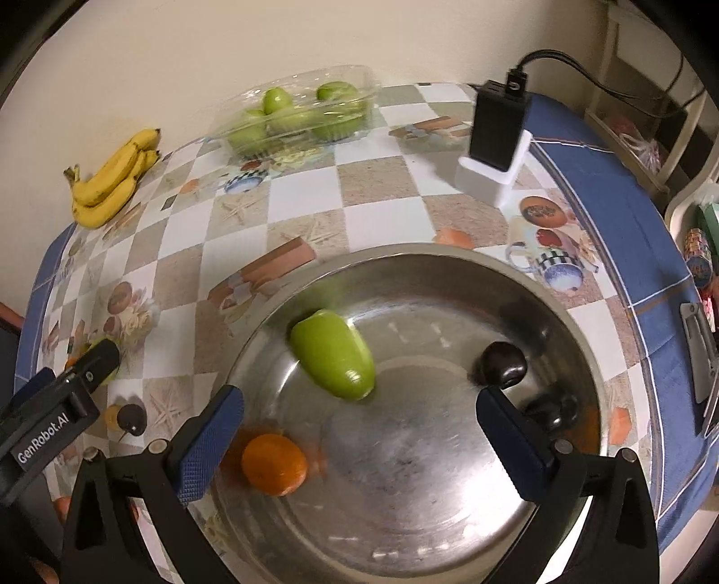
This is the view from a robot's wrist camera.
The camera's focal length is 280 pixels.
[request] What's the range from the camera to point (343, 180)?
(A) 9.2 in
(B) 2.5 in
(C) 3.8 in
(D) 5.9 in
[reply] (A)
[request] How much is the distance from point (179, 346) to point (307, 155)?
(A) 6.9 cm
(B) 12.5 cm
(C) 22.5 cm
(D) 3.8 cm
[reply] (C)
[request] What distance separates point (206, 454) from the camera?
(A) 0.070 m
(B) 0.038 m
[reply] (A)
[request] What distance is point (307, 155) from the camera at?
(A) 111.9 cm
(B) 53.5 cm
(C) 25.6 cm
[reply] (C)
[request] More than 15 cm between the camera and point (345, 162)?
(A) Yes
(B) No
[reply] (A)
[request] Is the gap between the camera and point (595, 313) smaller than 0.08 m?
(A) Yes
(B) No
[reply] (B)
